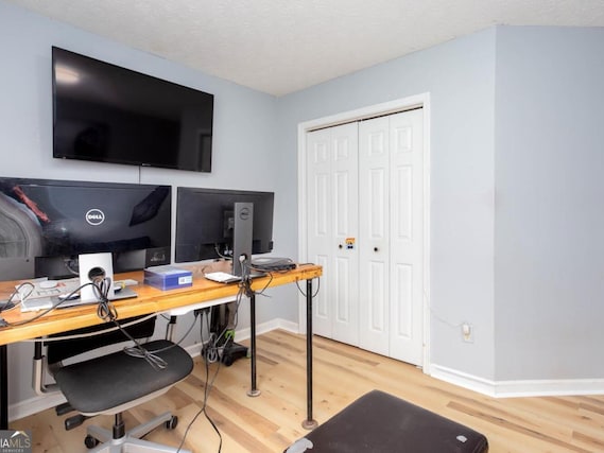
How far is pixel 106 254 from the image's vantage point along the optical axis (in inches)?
52.4

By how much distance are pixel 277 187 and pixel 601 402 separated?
310 cm

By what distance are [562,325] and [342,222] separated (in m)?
1.83

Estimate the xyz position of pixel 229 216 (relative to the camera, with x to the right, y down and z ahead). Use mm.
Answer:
(-365, -48, 1698)

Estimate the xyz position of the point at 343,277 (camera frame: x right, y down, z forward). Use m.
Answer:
(0.40, 0.49, 3.25)

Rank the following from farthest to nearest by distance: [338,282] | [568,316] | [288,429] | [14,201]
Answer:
[338,282] → [568,316] → [288,429] → [14,201]

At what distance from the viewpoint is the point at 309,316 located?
193 centimetres

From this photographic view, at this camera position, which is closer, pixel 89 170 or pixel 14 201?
pixel 14 201

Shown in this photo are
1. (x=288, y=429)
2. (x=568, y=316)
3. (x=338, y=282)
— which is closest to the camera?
(x=288, y=429)

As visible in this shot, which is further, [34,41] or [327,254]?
[327,254]

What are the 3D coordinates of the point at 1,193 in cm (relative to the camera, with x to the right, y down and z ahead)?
(-104, -11, 117)

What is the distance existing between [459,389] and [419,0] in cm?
257

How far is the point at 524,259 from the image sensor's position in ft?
7.62

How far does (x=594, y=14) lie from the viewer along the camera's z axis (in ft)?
6.95

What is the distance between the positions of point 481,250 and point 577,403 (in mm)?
1135

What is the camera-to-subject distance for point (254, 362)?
2326 mm

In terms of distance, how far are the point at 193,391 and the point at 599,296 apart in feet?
9.51

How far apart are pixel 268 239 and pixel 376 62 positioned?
74.6 inches

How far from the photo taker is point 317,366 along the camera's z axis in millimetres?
2753

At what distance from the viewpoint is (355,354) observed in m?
3.00

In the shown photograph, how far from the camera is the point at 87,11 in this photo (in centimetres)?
210

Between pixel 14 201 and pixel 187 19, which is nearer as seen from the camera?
pixel 14 201

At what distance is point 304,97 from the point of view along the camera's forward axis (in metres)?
3.42
